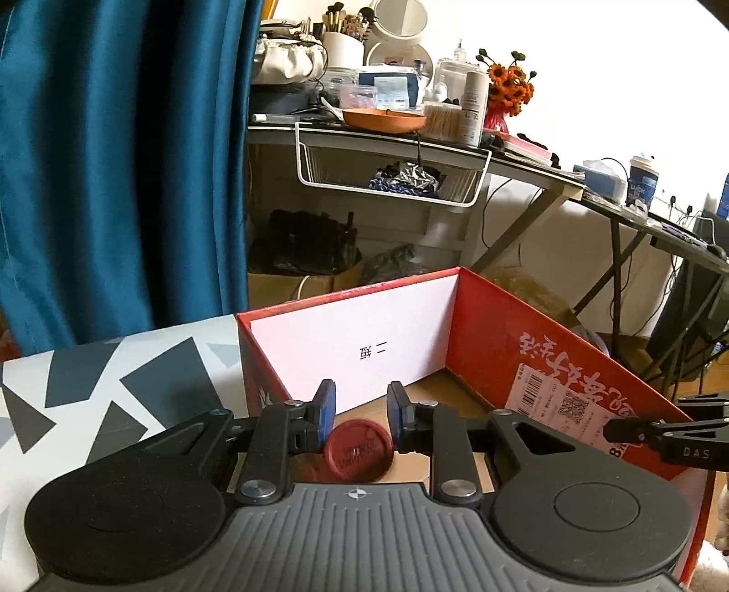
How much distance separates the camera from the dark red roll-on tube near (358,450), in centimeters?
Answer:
11.4 centimeters
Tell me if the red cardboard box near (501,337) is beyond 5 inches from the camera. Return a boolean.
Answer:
true
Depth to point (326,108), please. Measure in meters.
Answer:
0.626 meters
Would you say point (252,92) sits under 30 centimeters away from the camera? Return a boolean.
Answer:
false
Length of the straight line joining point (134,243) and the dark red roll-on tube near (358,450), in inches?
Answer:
15.6 inches
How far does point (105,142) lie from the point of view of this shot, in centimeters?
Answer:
25.8 centimeters
